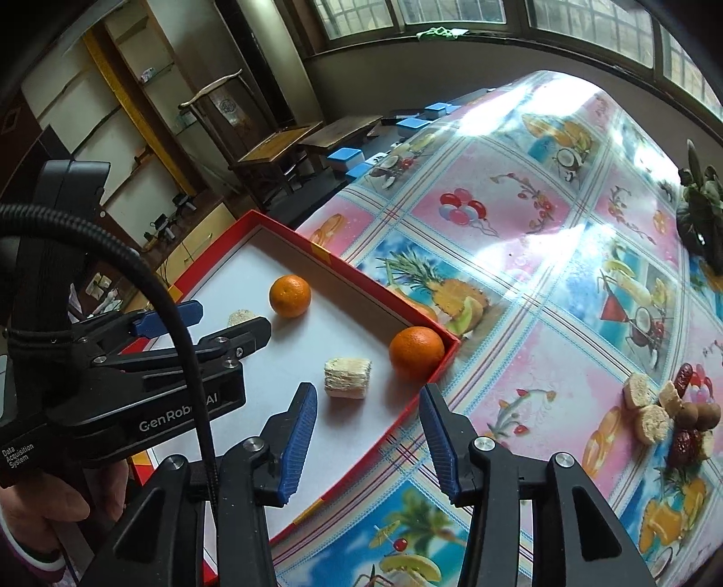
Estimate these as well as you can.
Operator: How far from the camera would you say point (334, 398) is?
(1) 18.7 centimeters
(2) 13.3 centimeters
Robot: (1)
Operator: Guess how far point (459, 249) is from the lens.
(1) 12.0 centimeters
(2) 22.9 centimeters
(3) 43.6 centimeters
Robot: (2)
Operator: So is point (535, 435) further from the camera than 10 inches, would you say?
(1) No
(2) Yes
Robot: (1)
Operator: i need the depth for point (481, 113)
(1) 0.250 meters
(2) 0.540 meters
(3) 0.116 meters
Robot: (1)
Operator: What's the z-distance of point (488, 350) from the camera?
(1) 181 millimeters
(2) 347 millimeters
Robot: (1)
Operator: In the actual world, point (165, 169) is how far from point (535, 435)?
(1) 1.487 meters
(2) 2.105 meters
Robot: (2)
